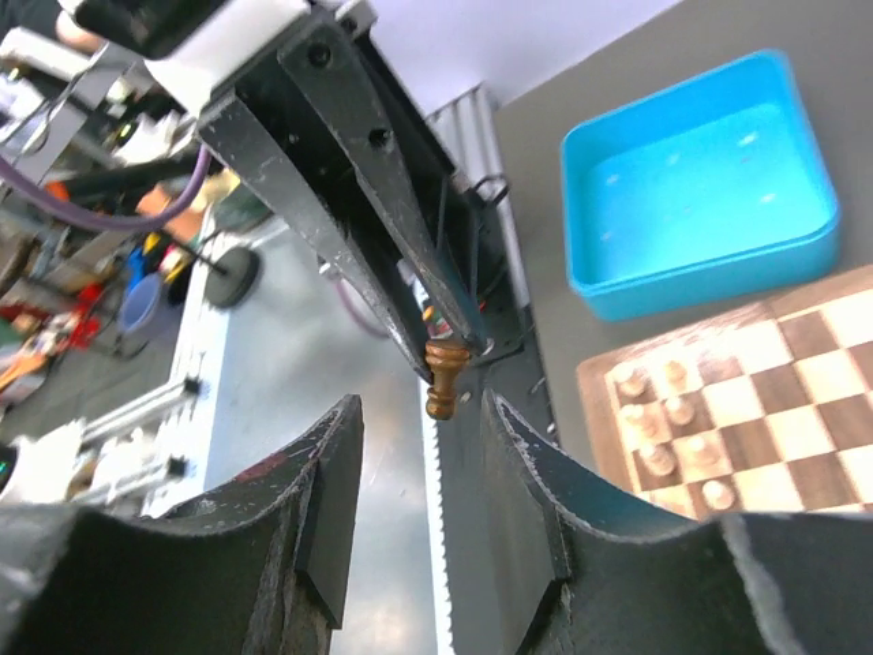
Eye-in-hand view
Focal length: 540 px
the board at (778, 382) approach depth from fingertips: 11.7cm
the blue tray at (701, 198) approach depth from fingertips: 30.6cm
